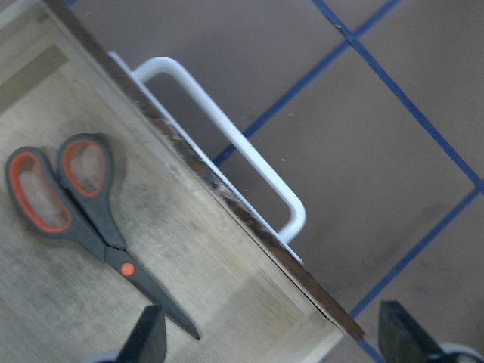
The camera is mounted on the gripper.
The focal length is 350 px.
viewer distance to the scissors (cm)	26
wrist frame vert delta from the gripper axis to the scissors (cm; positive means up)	+2
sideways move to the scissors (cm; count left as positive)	+14
